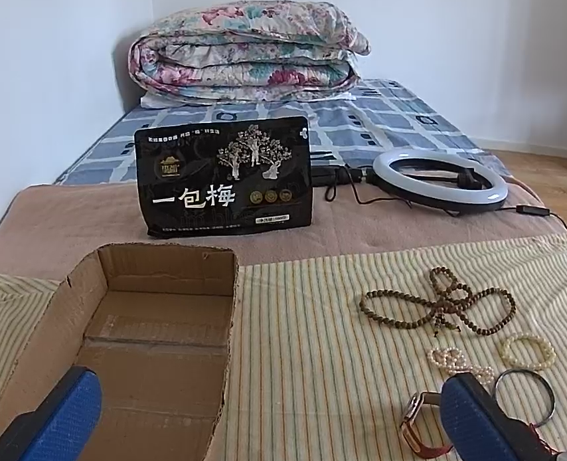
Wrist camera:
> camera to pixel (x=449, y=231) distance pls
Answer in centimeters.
about 57.1 centimetres
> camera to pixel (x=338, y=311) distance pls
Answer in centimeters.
about 42.6 centimetres
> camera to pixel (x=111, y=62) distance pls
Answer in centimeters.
about 109.0 centimetres
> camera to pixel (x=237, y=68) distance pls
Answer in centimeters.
about 119.4 centimetres
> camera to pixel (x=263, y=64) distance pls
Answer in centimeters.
about 120.3 centimetres
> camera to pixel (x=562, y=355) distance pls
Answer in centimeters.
about 35.5 centimetres
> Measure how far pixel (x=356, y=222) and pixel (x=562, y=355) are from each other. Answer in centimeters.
about 33.9 centimetres
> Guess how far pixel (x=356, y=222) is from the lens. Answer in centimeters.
about 59.0 centimetres
